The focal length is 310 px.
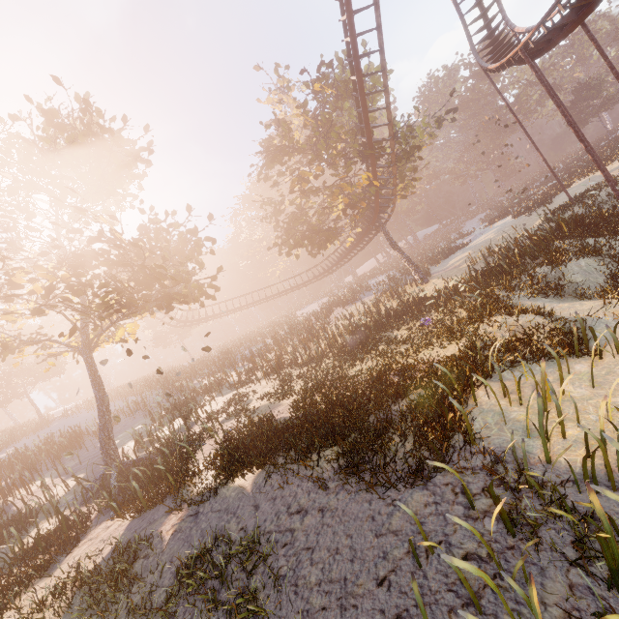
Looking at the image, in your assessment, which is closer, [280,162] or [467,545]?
[467,545]

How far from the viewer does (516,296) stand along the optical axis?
12.4 metres

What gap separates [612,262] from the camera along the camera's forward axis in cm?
1220

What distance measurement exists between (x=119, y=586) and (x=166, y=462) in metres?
4.78

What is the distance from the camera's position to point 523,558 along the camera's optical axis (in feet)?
9.32

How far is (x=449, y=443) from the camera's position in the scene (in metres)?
6.10

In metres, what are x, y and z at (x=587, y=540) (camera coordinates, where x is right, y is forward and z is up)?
(3.12, 3.48, -2.59)

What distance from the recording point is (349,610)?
395 centimetres

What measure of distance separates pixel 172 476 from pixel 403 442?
27.7 ft

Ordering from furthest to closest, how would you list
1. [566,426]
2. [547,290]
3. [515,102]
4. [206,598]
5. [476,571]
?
[515,102] → [547,290] → [566,426] → [206,598] → [476,571]

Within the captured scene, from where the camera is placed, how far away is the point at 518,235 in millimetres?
24000

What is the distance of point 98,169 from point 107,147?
1013 mm

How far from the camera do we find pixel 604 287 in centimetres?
1122

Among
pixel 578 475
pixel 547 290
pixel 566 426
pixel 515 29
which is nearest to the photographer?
pixel 578 475

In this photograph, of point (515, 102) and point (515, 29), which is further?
point (515, 102)

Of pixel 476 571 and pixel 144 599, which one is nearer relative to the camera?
pixel 476 571

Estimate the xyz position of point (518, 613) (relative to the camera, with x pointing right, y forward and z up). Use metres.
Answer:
(1.99, 2.95, -2.90)

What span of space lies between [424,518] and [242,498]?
476 cm

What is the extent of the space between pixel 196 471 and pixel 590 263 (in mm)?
16546

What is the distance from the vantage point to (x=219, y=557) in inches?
238

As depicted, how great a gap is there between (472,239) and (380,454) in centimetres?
3826

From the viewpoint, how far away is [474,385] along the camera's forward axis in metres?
7.73

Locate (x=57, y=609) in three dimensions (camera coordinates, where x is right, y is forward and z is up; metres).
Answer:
(-5.46, 6.71, -6.51)
